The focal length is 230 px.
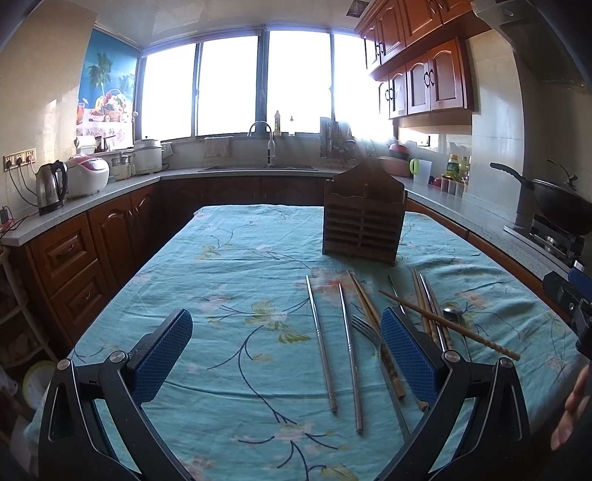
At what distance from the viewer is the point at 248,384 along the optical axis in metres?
0.174

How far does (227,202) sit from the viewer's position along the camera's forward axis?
1.440m

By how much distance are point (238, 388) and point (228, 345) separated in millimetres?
56

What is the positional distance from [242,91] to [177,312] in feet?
7.390

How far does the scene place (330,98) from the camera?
1.799m

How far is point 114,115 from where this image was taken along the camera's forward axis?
140.5cm

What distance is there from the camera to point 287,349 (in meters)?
0.219

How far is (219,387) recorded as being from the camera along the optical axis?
0.169m

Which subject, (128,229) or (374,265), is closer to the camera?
(374,265)

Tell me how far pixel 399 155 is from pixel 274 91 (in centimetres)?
125.5

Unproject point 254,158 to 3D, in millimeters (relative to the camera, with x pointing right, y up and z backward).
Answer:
(-261, 715, -1827)

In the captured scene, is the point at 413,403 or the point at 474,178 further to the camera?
the point at 474,178

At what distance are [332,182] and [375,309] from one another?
0.235 m

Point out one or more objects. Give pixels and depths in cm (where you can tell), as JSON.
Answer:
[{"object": "kettle", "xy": [52, 187]}, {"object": "metal spoon", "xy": [453, 315], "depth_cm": 24.6}, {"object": "teal floral cloth", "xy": [229, 296], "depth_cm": 29.8}, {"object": "fork", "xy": [368, 331], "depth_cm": 23.7}, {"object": "brown slatted wooden utensil holder", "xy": [365, 218], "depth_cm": 37.8}, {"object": "sink", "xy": [259, 167]}]

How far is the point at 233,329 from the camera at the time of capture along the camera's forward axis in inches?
9.48

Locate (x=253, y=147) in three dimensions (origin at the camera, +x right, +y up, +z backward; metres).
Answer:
(-0.267, 0.803, -1.797)

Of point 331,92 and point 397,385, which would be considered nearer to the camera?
point 397,385

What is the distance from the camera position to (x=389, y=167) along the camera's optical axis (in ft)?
5.308
